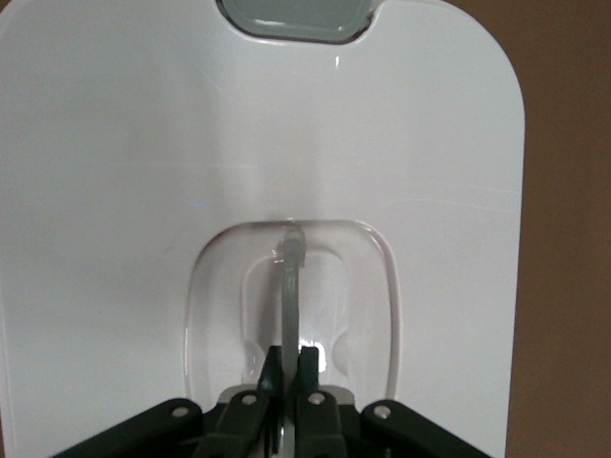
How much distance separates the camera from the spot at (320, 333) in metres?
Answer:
0.184 m
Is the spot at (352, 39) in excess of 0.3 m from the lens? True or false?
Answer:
False
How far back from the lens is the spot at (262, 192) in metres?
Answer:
0.173 m
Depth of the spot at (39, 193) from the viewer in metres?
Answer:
0.156 m
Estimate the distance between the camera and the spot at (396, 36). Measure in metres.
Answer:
0.173 m
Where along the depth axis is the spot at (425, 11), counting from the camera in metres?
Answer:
0.172 m
